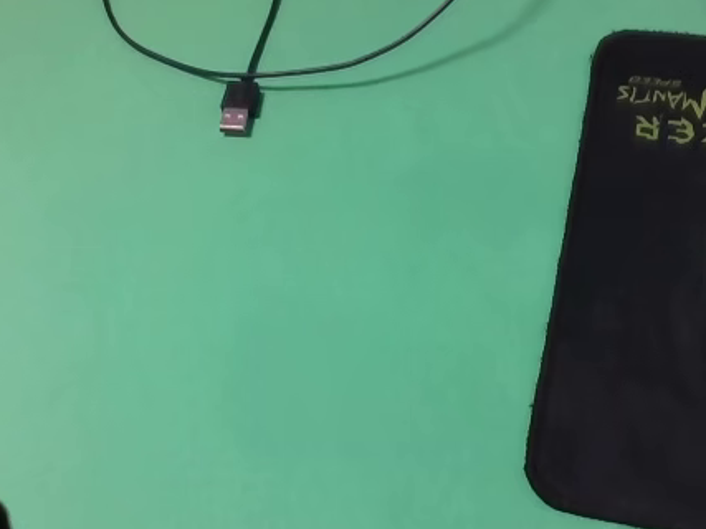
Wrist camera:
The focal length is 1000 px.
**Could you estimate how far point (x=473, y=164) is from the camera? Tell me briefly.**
The range from the camera to point (x=473, y=164) is 45.1 centimeters.

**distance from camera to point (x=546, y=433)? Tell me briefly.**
Measured from the camera, point (x=546, y=433) is 37.0 centimeters away.

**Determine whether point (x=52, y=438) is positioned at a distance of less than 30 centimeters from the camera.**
no

